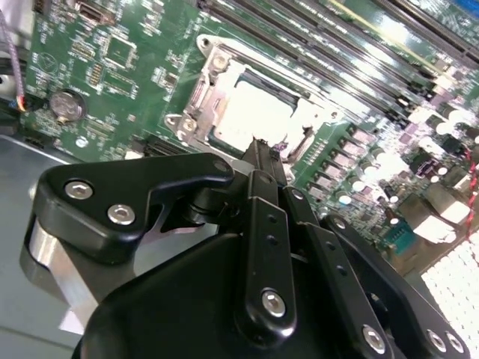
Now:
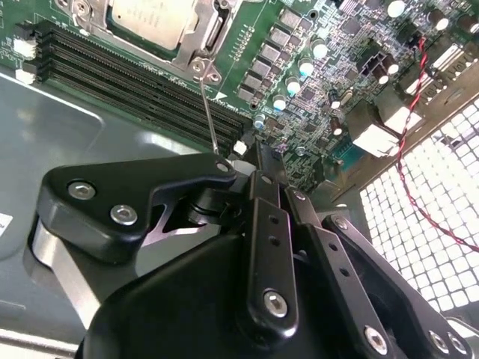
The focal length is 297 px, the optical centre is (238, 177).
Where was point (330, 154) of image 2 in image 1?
[382, 239]
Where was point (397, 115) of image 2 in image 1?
[452, 208]
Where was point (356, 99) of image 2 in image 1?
[407, 193]
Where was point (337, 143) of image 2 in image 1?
[389, 230]
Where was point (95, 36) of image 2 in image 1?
[192, 146]
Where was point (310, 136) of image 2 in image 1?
[365, 224]
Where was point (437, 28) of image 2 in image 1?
[475, 141]
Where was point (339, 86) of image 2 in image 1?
[394, 183]
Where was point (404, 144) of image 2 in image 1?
[459, 232]
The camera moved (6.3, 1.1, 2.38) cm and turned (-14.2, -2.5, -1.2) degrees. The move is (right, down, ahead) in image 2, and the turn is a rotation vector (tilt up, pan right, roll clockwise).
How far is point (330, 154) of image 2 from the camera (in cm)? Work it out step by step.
In image 1: (382, 239)
Lens distortion: small
Without the rotation = (382, 239) rotated by (14.2, 2.5, 1.2) degrees = (394, 168)
Disparity in x = 394 - 330 = 64 px
Pixels from centre = 394 - 238 = 156 px
Depth = (focal length × move right - pixels from centre × move ahead) / disparity = (297 × 6.3 - 156 × 2.38) / 64 = (1871.1 - 371.28) / 64 = 1499.82 / 64 = 23.4 cm
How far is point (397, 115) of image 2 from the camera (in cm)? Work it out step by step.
In image 1: (452, 208)
Lens distortion: small
Without the rotation = (452, 208) rotated by (14.2, 2.5, 1.2) degrees = (473, 139)
Disparity in x = 473 - 397 = 76 px
Pixels from centre = 473 - 238 = 235 px
Depth = (focal length × move right - pixels from centre × move ahead) / disparity = (297 × 6.3 - 235 × 2.38) / 76 = (1871.1 - 559.3) / 76 = 1311.8 / 76 = 17.3 cm
